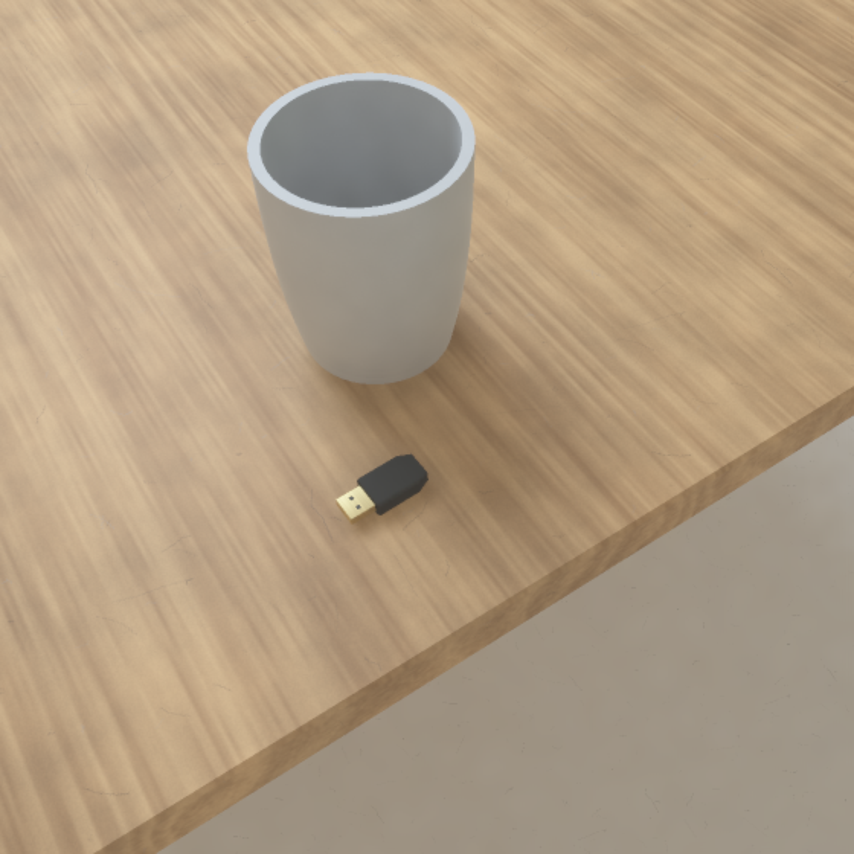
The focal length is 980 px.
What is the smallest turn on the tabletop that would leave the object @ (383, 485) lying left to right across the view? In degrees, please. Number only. 35
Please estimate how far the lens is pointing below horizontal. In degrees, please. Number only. 54
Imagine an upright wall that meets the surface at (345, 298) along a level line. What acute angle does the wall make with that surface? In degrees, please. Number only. 3
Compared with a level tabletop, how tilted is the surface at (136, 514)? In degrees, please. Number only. 0
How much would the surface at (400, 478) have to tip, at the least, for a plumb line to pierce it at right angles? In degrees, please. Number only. 1
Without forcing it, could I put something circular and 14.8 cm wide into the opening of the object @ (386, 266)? no
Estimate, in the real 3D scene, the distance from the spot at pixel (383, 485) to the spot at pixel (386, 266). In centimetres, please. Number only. 9.1
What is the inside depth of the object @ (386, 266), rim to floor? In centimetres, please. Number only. 10.3
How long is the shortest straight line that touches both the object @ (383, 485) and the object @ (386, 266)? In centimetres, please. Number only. 4.4
